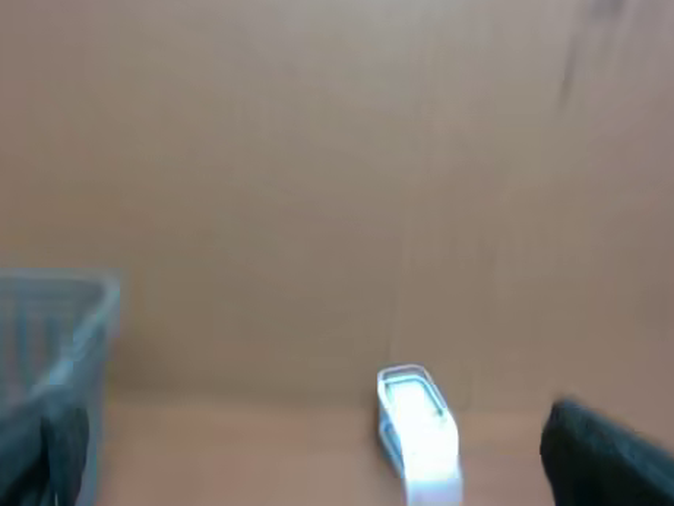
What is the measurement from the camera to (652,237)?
2.402 ft

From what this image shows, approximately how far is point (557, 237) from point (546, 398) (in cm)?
27.4

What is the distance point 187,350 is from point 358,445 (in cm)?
31.6

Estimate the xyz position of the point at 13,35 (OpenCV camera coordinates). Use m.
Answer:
(-0.427, -0.287, 0.596)

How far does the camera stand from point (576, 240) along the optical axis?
2.377ft

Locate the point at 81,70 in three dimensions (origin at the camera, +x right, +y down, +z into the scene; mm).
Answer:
(-343, -244, 613)

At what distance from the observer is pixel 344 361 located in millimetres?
754

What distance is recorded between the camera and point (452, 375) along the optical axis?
30.48 inches

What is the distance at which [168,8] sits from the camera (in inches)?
23.64

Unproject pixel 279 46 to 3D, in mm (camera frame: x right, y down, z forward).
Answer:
(-76, -274, 622)

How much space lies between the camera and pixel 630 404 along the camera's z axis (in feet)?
2.673

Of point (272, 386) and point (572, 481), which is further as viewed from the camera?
point (272, 386)

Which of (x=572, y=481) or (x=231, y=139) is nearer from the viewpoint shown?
(x=572, y=481)

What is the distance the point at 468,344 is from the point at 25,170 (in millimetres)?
708

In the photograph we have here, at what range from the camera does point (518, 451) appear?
791 mm

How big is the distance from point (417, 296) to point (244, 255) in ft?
0.877

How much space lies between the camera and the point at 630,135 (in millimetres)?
685

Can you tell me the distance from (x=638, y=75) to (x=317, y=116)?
0.438m

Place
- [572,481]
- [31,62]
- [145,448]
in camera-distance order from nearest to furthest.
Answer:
[572,481]
[31,62]
[145,448]

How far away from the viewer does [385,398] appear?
73.2 centimetres

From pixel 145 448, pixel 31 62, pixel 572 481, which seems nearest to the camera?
pixel 572 481

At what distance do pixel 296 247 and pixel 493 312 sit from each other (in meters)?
0.321

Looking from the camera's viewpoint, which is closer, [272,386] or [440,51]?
[440,51]
